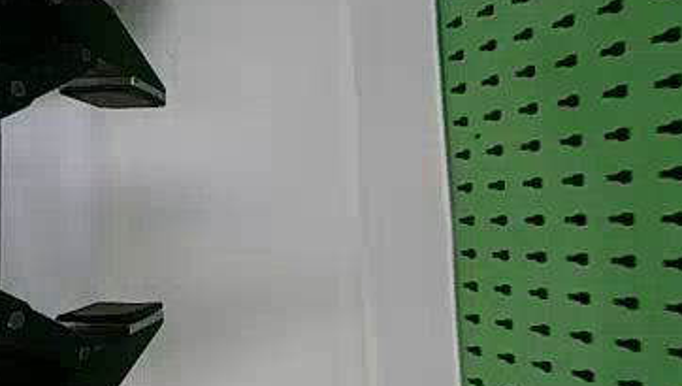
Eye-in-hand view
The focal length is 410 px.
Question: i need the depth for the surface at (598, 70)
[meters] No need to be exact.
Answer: The depth is 0.49 meters.

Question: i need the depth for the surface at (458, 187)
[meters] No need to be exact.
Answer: The depth is 0.61 meters.

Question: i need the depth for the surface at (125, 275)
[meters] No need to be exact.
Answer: The depth is 0.30 meters.

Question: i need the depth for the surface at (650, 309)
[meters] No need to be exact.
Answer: The depth is 0.45 meters.

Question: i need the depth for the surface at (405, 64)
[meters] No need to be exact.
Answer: The depth is 0.55 meters.

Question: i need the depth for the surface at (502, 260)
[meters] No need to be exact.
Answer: The depth is 0.57 meters.

